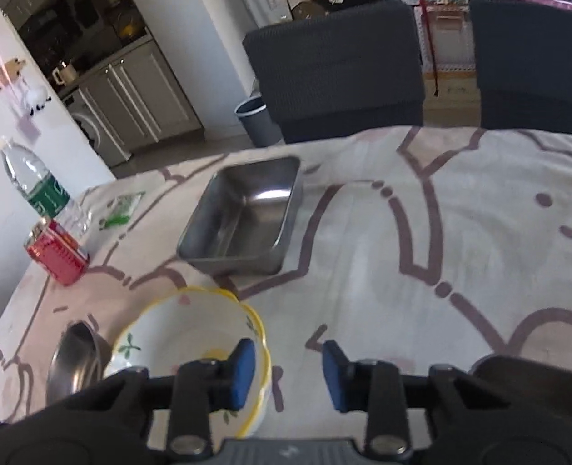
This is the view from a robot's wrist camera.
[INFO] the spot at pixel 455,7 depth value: 1.254 m
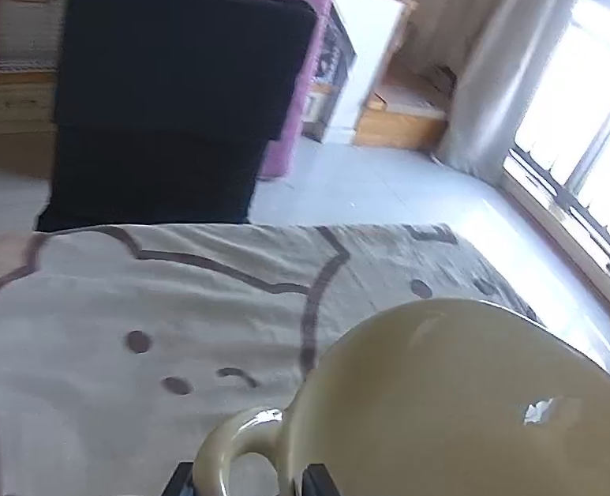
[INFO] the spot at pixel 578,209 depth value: 2.585 m
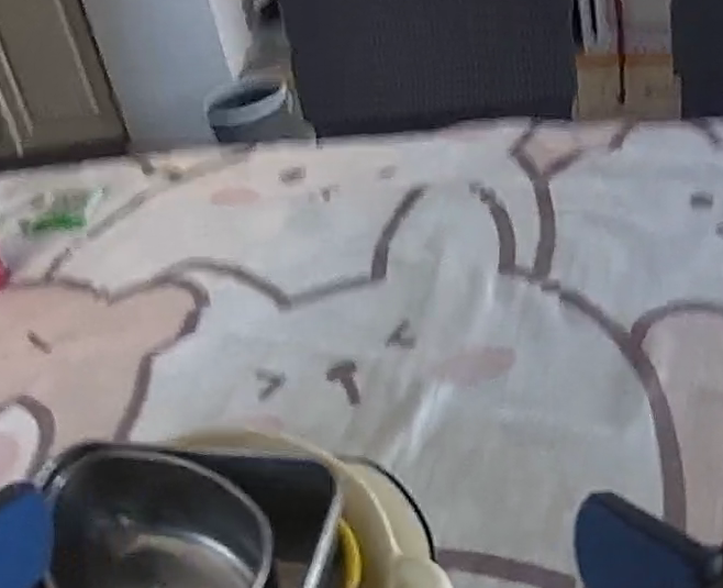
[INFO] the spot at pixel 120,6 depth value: 2.338 m
